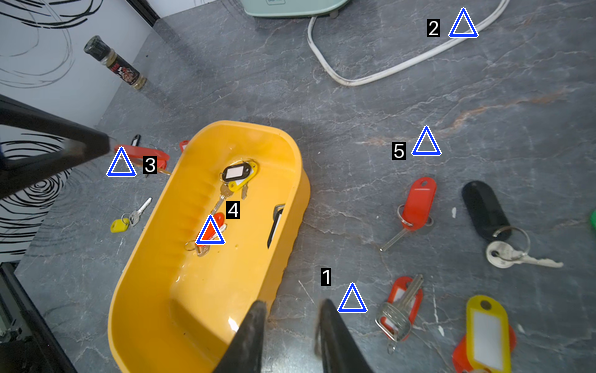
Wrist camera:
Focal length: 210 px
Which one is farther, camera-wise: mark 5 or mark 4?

The more distant is mark 4.

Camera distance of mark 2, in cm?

I'd say 23.8 cm.

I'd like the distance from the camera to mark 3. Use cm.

Looks like 43.8 cm.

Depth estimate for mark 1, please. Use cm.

It's 19.2 cm away.

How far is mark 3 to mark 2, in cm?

Just about 60.5 cm.

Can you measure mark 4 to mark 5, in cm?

Around 27.2 cm, point to point.

